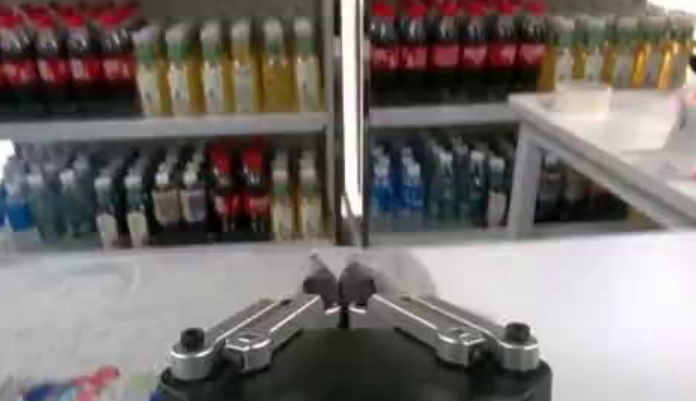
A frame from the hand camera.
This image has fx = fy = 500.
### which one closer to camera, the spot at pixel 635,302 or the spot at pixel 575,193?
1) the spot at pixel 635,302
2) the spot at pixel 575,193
1

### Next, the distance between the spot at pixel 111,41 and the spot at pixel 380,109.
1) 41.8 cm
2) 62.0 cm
2

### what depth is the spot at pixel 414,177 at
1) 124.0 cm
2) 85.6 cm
1

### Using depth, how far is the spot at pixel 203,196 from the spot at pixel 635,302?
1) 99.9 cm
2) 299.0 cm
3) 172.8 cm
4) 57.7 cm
1

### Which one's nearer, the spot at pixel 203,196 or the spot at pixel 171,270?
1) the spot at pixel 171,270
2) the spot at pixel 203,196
1

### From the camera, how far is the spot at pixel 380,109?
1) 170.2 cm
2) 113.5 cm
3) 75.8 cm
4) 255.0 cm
2

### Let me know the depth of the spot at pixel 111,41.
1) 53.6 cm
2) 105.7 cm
2

